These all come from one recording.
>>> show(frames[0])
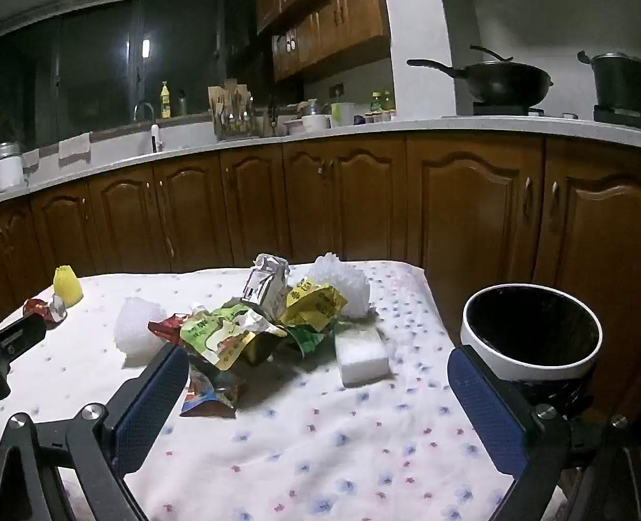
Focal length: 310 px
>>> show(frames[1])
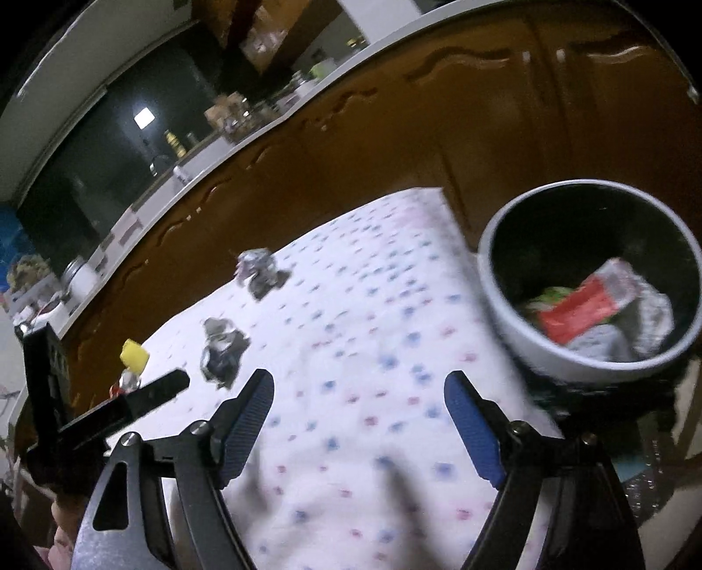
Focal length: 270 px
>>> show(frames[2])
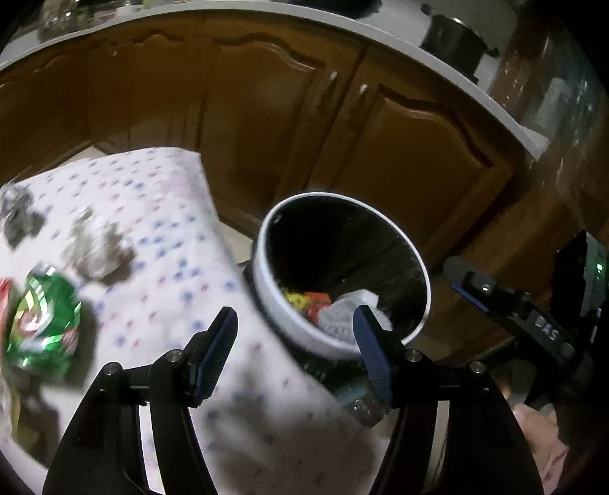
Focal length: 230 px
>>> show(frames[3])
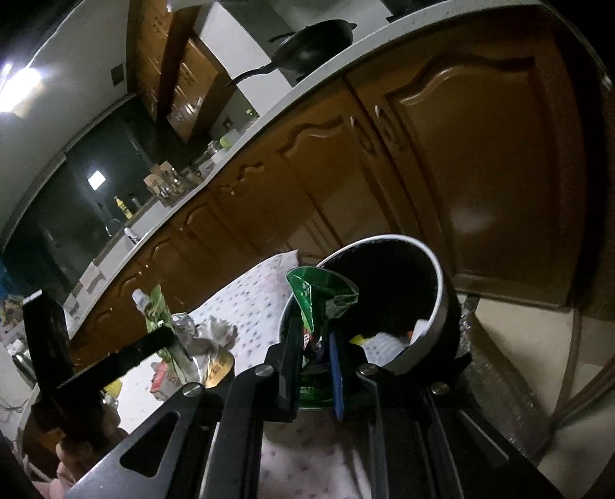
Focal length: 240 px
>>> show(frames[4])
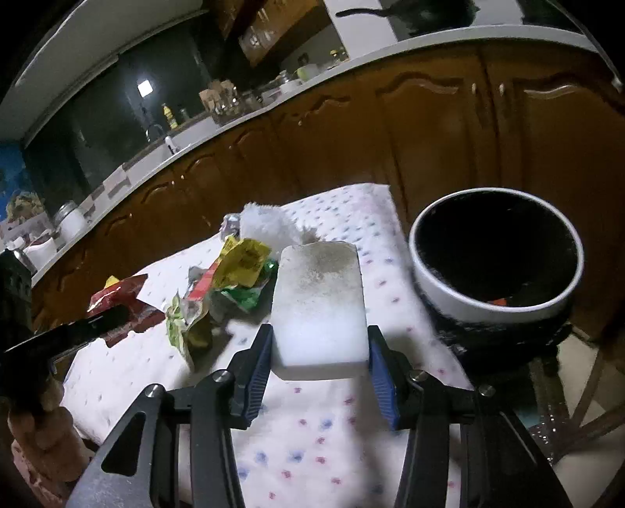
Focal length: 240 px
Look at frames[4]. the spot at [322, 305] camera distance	12cm.
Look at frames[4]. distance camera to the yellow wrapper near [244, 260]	25cm.
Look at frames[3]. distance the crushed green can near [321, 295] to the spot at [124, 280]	169cm.
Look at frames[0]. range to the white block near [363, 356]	30cm.
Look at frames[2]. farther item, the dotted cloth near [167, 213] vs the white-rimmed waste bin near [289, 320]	The dotted cloth.
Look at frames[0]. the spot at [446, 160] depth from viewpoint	80cm.
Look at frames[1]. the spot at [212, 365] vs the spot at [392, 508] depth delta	15cm.
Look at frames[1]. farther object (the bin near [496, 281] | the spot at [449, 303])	The spot at [449, 303].
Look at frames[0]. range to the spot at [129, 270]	139cm.
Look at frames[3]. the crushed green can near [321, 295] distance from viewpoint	12cm.
